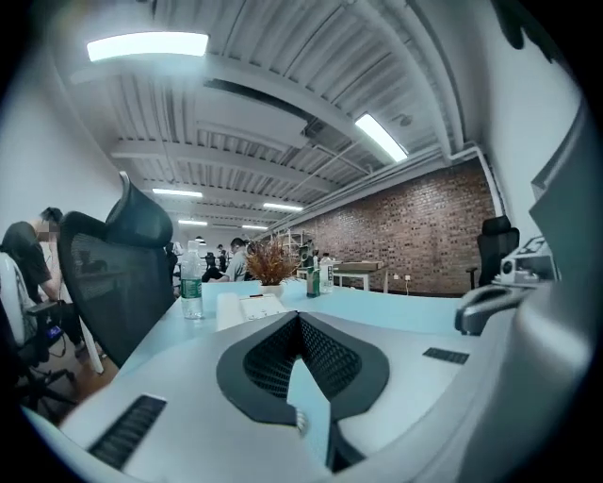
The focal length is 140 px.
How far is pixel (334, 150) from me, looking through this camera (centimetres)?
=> approx. 266.8 cm
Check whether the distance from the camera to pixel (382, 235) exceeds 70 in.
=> yes
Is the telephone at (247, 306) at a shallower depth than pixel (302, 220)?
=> yes
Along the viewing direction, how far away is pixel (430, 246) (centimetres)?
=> approx. 259.8 cm
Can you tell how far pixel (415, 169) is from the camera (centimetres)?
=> approx. 257.8 cm
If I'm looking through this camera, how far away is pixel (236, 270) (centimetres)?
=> approx. 153.1 cm
